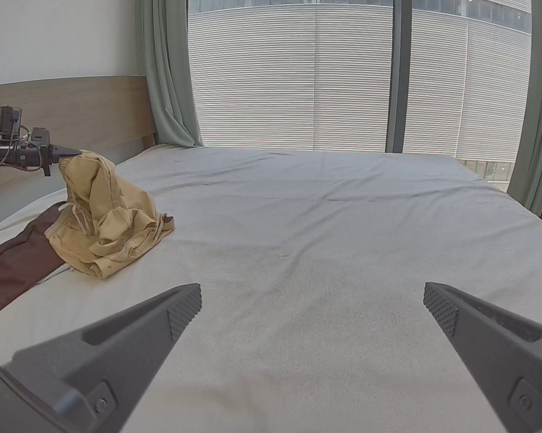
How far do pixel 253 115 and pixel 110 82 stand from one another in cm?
89.9

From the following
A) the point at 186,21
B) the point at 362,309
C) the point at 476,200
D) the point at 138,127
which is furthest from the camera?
the point at 138,127

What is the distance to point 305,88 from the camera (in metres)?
1.33

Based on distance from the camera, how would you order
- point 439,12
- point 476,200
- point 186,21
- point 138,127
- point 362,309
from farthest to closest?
point 138,127
point 186,21
point 439,12
point 476,200
point 362,309

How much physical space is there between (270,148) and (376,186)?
87.8 cm

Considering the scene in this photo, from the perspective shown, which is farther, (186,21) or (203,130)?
(203,130)

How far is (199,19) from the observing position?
1230 mm

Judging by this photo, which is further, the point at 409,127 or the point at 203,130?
the point at 203,130

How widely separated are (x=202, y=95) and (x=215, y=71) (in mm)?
178

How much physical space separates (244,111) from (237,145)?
23.4cm

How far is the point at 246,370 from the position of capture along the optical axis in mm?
338

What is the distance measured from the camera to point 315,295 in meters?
0.45

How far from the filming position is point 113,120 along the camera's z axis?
1.21 metres

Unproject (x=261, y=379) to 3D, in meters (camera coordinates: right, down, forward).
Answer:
(-0.020, 0.233, 0.324)

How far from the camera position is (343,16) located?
1074 mm

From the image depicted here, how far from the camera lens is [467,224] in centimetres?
57.2

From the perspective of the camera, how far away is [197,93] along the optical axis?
57.52 inches

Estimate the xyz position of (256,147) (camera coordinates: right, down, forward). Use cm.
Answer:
(-10.3, -45.2, 156.4)

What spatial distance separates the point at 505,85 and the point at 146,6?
2.35 metres

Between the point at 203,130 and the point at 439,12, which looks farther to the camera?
the point at 203,130

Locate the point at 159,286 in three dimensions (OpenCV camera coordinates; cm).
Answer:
(-23.3, 15.1, 49.4)

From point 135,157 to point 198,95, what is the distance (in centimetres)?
57.4

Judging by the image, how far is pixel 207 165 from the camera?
1.17 meters
